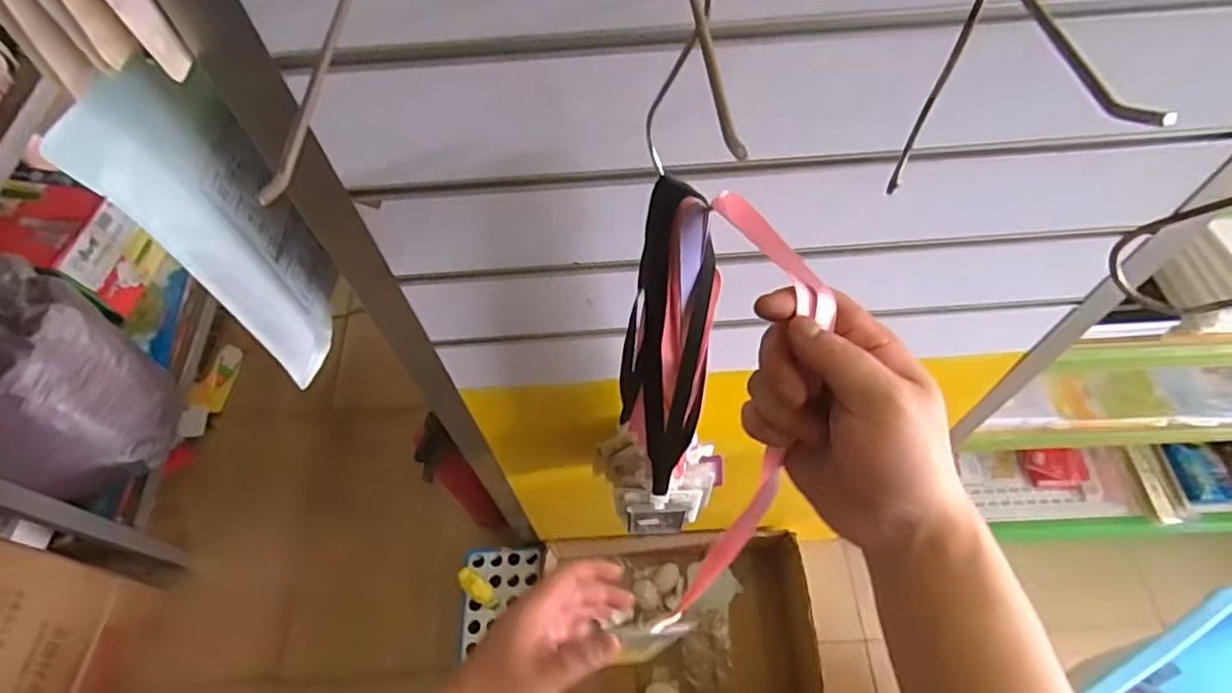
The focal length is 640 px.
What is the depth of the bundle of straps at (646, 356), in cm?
51.3
